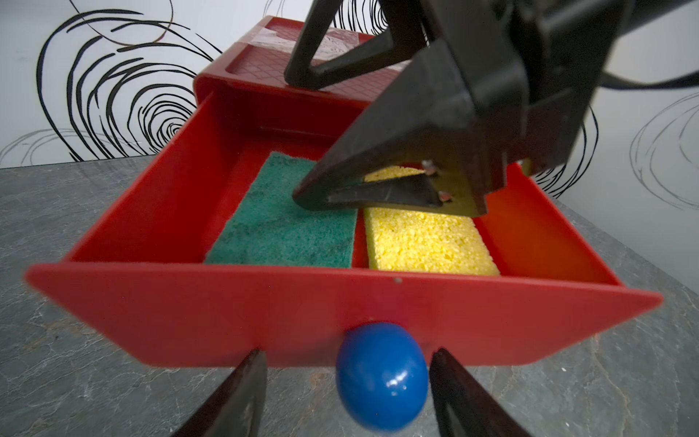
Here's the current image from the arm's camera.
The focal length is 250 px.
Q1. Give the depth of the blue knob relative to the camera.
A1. approx. 7.4 cm

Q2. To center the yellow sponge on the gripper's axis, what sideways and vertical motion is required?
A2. 3.6 cm to the right; 1.8 cm up

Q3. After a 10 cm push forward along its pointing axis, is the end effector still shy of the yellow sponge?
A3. no

